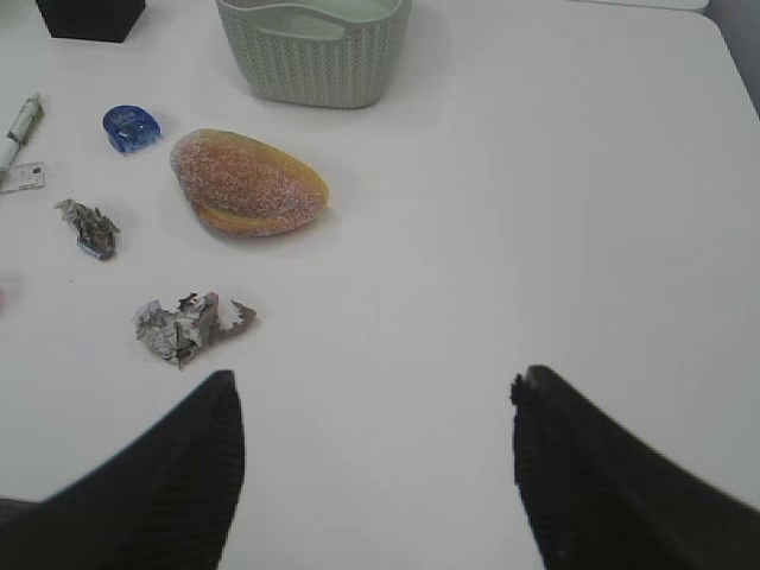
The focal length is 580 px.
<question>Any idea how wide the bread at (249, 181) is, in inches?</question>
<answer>2.6</answer>
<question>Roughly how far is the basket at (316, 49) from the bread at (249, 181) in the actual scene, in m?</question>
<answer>0.134</answer>
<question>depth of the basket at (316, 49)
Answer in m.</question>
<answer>0.449</answer>
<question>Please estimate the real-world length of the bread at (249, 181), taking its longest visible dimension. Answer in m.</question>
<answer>0.107</answer>
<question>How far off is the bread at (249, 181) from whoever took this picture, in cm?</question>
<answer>38.2</answer>
